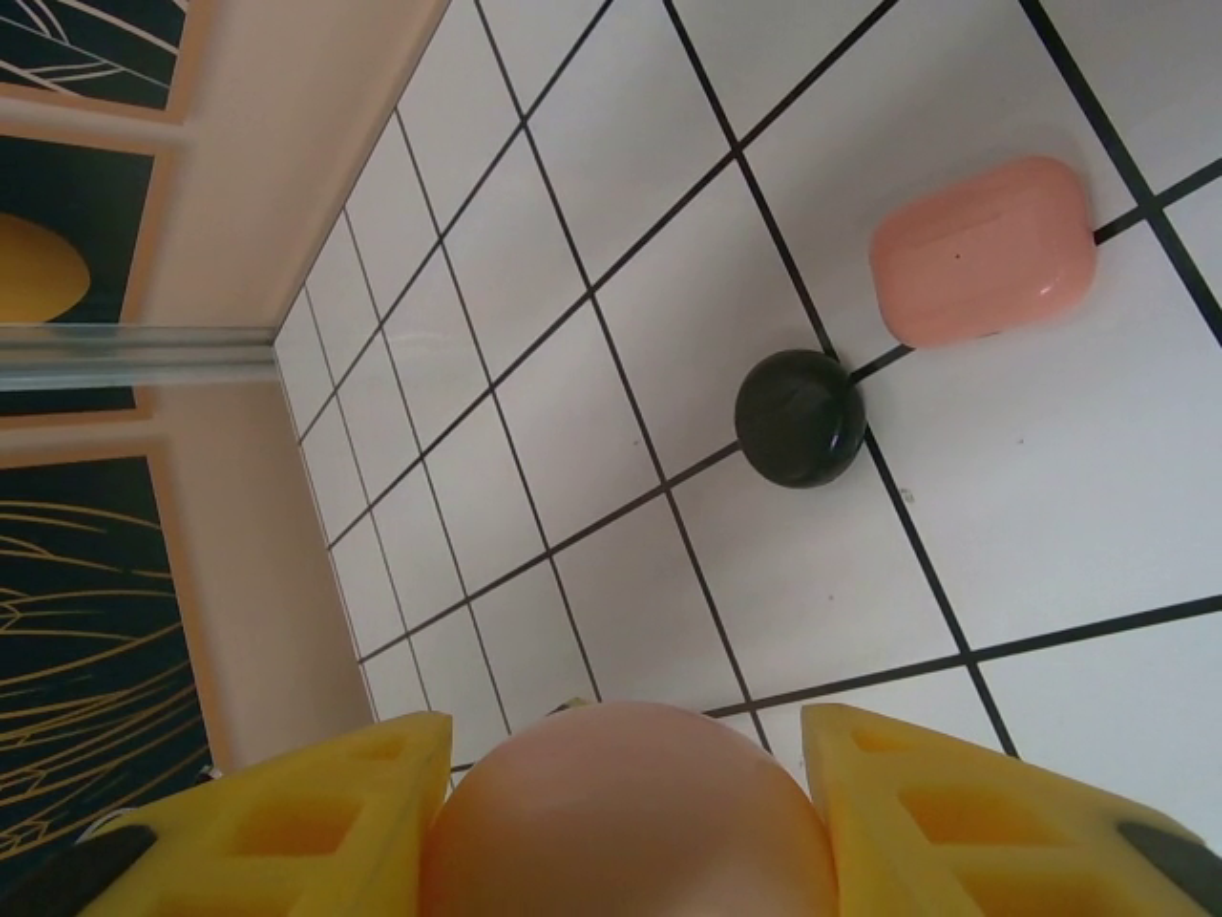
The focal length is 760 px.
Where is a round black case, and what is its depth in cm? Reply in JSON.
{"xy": [800, 419], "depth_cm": 25.8}
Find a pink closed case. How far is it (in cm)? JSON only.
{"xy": [982, 251], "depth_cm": 20.7}
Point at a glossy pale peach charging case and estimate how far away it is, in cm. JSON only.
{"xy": [631, 820], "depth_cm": 7.8}
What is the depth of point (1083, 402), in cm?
21.1
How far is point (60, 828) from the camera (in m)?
0.533
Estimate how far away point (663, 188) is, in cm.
31.7
